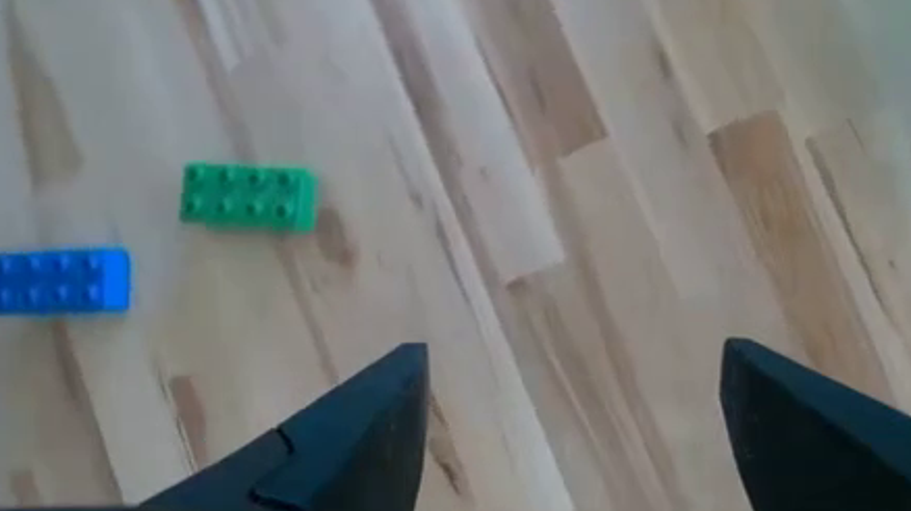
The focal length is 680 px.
[request] Were the blue block located at (59, 283) moved across to the gripper's other side, would it appear left of the gripper in the image?
[reply] No.
[request] Suppose something hits the green block located at (248, 196) on the side opposite the blue block located at (59, 283). Does the green block located at (248, 196) move right or left in the image?
[reply] Left.
[request] To back away from the green block located at (248, 196), should the gripper move toward the right or left side of the image?
[reply] Right.
